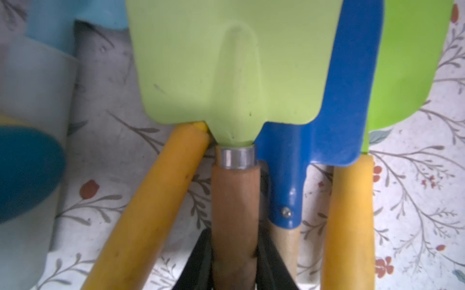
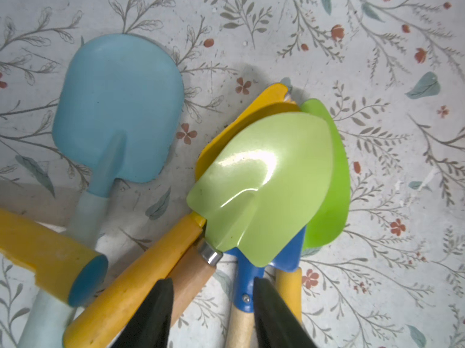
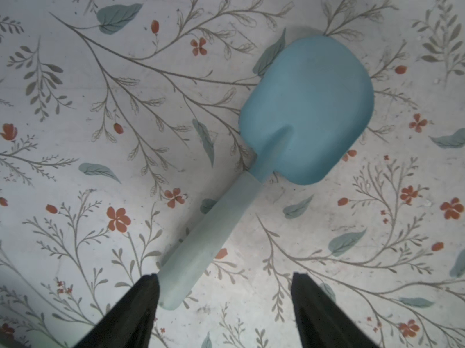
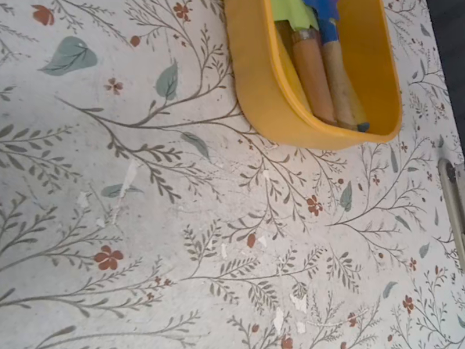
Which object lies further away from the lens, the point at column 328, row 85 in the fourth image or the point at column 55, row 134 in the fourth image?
I'd go with the point at column 328, row 85 in the fourth image.
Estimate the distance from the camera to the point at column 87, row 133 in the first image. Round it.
Somewhere near 3 inches.
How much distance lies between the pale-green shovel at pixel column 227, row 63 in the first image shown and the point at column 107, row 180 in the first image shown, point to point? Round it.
I get 3 inches.
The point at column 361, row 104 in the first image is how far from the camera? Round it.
Estimated at 3 inches.
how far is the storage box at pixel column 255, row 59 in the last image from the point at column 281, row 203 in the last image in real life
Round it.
That's roughly 4 inches.
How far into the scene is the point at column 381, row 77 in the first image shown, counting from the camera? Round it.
Approximately 3 inches.
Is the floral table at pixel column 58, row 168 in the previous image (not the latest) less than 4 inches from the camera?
Nope
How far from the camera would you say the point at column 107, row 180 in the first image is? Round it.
Roughly 3 inches from the viewpoint.
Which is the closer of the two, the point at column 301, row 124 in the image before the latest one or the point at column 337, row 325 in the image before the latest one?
It's the point at column 337, row 325 in the image before the latest one.
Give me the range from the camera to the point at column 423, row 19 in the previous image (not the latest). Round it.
Looks like 6 inches.
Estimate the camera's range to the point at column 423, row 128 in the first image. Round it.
I'd estimate 4 inches.
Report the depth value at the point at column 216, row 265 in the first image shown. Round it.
Maybe 3 inches.
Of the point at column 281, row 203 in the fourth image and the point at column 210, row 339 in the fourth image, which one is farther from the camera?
The point at column 281, row 203 in the fourth image.
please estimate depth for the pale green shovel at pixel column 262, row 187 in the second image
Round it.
5 inches or so.
